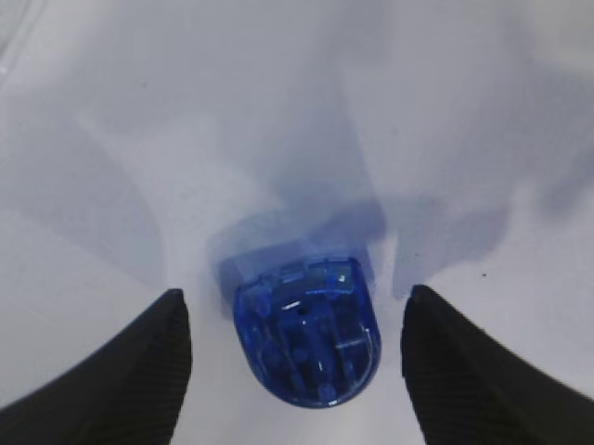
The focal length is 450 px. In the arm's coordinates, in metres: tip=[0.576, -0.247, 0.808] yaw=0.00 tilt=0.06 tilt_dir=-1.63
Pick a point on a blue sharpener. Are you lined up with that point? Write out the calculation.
Blue sharpener: at (306, 328)
Spot straight below the gripper: (294, 300)
Offset right in the image: about 0.004 m
Offset up in the image: about -0.007 m
Image right, in the arm's axes = (cos(yaw), sin(yaw)) = (cos(0.00), sin(0.00)) = (1.000, 0.000)
Image up, in the arm's axes = (-sin(yaw), cos(yaw)) = (0.000, 1.000)
Move = offset right * image right + offset up * image up = 0.004 * (1.000, 0.000) + (-0.007) * (0.000, 1.000) = (0.004, -0.007) m
New position = tip + move = (0.576, -0.247) + (0.004, -0.007) = (0.580, -0.254) m
Distance to move = sqrt(0.004^2 + (-0.007)^2) = 0.008 m
Lined up (within 0.02 m)? 0.008 < 0.02, so yes
